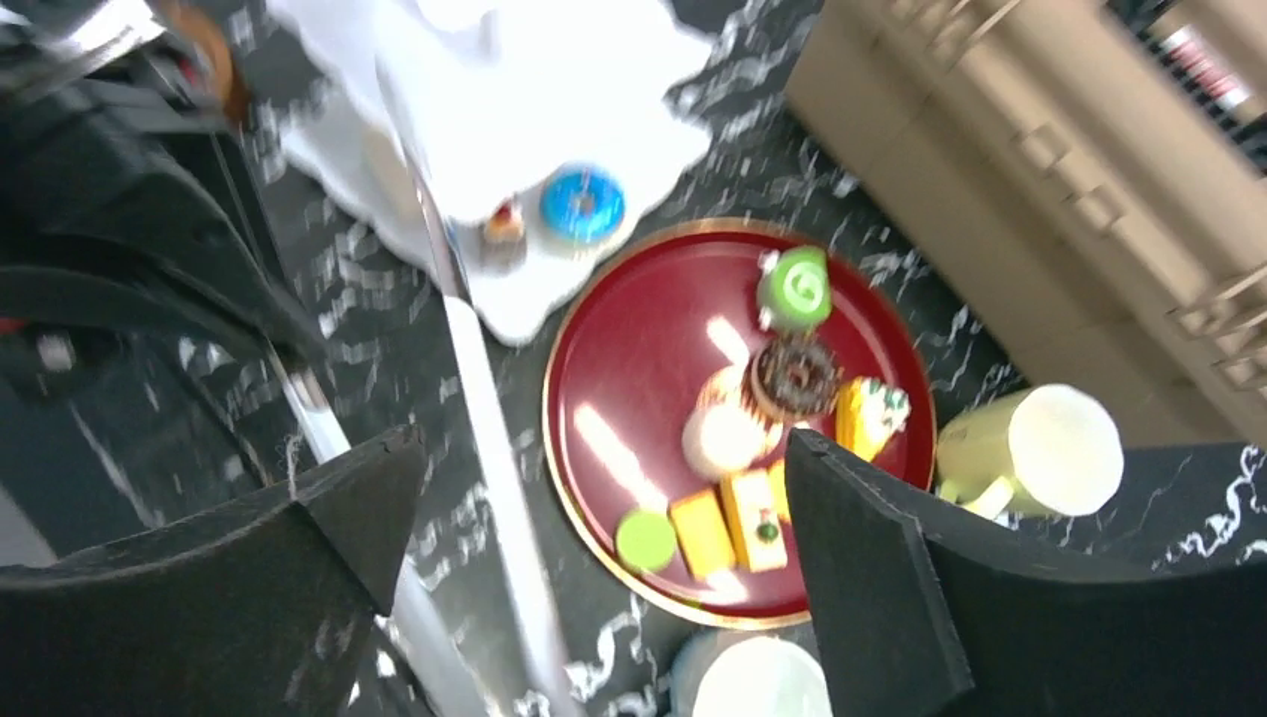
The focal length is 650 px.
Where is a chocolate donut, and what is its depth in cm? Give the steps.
Pixel: (794, 372)
Edges: (749, 379), (840, 379)
Span in pixels = 840 - 749 = 91 px
Physical span ~ 6.9 cm
Distance = focal length * physical span / span in pixels = 650 * 6.9 / 91 = 49.3 cm
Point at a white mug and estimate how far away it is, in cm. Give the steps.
Pixel: (1031, 447)
Edges: (1027, 389), (1031, 515)
Span in pixels = sqrt((1031 - 1027)**2 + (515 - 389)**2) = 126 px
Physical span ~ 8.2 cm
Distance = focal length * physical span / span in pixels = 650 * 8.2 / 126 = 42.3 cm
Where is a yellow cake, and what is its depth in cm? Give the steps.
Pixel: (873, 404)
Edges: (839, 402), (899, 432)
Span in pixels = sqrt((899 - 839)**2 + (432 - 402)**2) = 67 px
Physical span ~ 4.8 cm
Distance = focal length * physical span / span in pixels = 650 * 4.8 / 67 = 46.6 cm
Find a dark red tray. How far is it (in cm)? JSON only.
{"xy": [658, 329], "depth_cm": 51.1}
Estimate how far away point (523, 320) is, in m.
0.481
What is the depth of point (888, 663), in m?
0.093
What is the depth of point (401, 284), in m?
0.492
